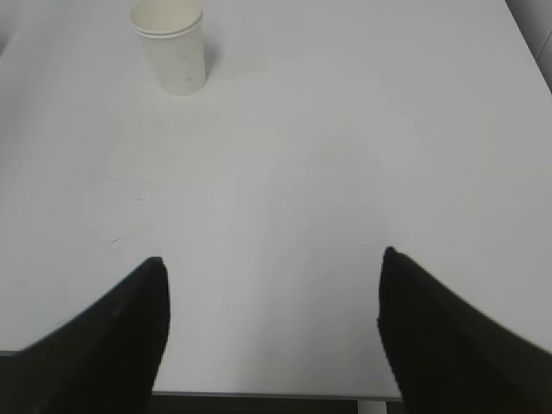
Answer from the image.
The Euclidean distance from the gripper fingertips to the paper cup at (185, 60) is thirty-seven centimetres.
